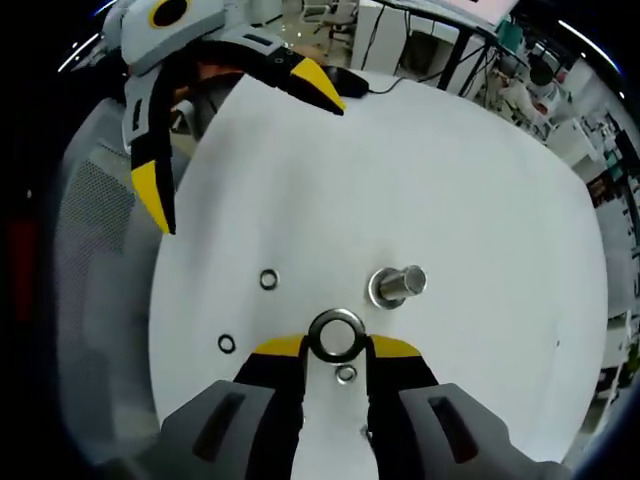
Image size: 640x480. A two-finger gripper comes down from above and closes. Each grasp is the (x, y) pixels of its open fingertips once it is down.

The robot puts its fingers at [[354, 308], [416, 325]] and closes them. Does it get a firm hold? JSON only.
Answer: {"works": false, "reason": "slips"}

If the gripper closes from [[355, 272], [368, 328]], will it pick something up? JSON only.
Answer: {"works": false, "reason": "misses"}

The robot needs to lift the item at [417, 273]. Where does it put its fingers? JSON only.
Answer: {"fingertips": [[387, 259], [401, 313]]}

